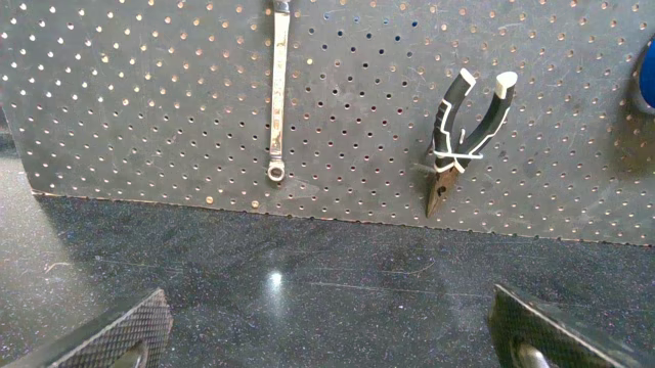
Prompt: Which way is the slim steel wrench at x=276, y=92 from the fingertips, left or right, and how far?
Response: Left by 5.8 centimetres

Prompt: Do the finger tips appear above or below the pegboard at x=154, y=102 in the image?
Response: Below

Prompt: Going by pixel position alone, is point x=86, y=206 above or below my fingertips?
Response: Above

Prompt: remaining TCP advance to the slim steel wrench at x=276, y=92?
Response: 24.9 centimetres

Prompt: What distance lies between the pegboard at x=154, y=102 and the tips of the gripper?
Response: 31.5 centimetres

